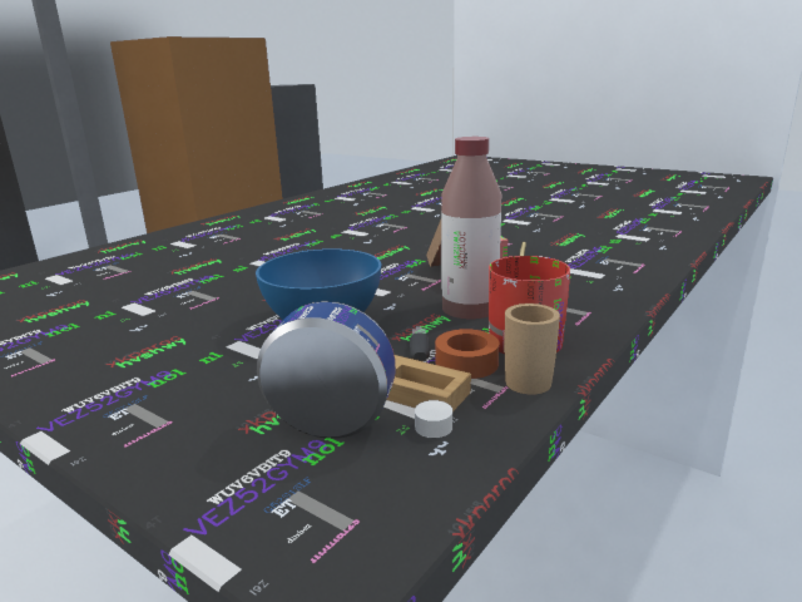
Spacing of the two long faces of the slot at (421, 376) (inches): 0.7
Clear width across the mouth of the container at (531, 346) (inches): 1.2
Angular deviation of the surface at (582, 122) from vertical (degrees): 0
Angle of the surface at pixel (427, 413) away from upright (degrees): 89
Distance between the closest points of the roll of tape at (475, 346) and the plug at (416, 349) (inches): 0.2
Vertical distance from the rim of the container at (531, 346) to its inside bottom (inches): 2.0
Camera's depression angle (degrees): 22
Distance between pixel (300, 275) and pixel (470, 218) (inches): 7.0
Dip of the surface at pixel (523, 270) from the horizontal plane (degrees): 89
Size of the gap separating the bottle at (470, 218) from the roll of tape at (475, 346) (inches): 2.6
